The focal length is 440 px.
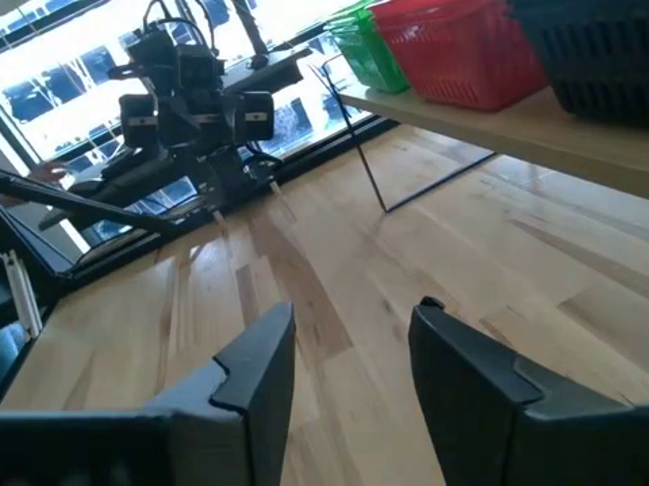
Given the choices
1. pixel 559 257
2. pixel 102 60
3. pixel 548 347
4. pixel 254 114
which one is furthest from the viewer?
pixel 102 60

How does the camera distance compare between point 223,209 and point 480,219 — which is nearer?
point 480,219

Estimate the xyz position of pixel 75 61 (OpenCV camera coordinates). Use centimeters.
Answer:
(-172.5, -125.7, 296.2)

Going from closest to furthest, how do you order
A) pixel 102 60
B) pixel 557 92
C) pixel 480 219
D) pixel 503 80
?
pixel 557 92, pixel 503 80, pixel 480 219, pixel 102 60

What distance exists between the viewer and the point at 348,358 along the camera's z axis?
34.7 centimetres

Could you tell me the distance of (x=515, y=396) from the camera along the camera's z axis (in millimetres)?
62

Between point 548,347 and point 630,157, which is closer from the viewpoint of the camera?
point 630,157

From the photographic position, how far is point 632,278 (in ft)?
1.005

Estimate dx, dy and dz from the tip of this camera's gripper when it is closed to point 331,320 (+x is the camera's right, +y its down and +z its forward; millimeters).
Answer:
(-1, 51, 286)

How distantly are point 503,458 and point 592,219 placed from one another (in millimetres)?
374

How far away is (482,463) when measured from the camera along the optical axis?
0.070 meters

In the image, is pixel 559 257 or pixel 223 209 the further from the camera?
pixel 223 209

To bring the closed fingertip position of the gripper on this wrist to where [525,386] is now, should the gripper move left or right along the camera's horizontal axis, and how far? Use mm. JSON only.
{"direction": "right", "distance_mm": 22}

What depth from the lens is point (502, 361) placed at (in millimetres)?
73

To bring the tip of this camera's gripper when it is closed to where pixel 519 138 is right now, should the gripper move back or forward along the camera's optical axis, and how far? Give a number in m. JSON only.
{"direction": "forward", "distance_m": 0.100}

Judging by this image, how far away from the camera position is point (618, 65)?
0.160 meters

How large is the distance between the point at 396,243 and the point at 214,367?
0.404 m

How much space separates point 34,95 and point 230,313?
331.0cm

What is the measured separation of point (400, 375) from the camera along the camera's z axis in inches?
12.31

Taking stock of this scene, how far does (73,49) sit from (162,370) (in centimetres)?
330.0

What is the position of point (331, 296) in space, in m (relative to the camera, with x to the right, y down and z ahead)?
(0.007, 0.052, 0.425)

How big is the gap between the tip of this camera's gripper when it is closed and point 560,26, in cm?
14.3

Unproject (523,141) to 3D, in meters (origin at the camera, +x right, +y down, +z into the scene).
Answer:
(0.093, -0.048, 0.207)

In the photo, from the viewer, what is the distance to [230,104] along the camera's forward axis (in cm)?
58.1

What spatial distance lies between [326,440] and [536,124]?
0.747 feet

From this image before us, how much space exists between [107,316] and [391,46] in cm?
50.7

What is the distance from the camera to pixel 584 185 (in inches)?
16.54
